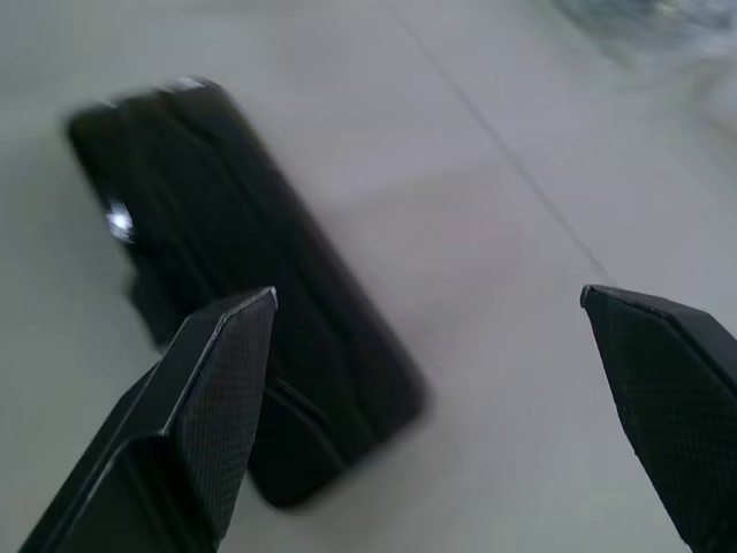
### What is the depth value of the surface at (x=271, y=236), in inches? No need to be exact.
8 in

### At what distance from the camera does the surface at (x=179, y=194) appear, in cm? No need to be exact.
20 cm

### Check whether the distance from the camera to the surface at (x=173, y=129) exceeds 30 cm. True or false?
False

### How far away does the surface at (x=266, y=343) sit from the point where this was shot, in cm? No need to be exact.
10 cm

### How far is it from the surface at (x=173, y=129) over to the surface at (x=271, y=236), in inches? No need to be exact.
3 in

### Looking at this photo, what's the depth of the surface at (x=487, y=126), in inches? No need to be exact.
13 in

